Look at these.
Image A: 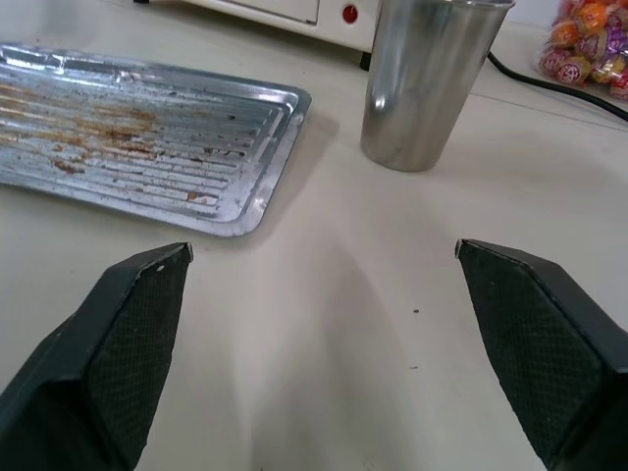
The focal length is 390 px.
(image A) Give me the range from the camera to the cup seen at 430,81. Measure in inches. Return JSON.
{"answer_in": 7.7}

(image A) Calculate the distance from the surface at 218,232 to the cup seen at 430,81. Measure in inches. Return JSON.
{"answer_in": 5.1}

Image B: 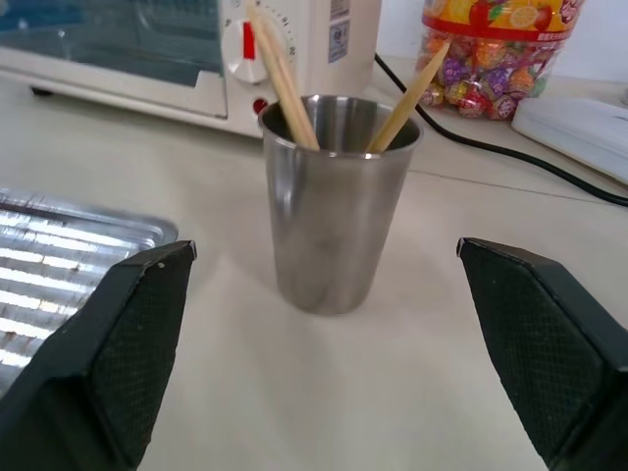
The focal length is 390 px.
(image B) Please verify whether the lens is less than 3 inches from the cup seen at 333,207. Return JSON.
{"answer": false}

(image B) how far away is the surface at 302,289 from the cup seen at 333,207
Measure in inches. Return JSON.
{"answer_in": 1.9}

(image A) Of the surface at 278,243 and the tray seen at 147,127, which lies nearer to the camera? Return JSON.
{"answer": "surface at 278,243"}

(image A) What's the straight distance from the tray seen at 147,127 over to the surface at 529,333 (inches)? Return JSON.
{"answer_in": 8.8}

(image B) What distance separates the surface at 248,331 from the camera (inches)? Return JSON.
{"answer_in": 7.2}

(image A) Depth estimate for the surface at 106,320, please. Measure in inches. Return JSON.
{"answer_in": 2.4}

